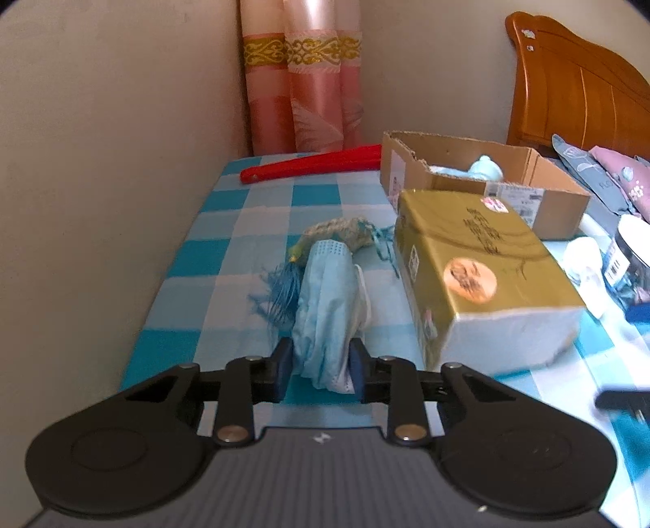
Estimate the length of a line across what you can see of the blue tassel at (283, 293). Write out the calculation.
Physical size ≈ 4.3 cm
Opposite edges: (265, 319), (300, 269)
Size in pixels = √((300 − 265)² + (319 − 269)²) = 61 px
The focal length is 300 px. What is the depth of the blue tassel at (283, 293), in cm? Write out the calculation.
Distance = focal length × physical size / size in pixels = 300 × 4.3 / 61 = 21.1 cm
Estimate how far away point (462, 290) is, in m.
0.136
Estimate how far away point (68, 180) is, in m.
0.119
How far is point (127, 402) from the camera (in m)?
0.063
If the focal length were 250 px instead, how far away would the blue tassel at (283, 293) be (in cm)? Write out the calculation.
Distance = focal length × physical size / size in pixels = 250 × 4.3 / 61 = 17.6 cm
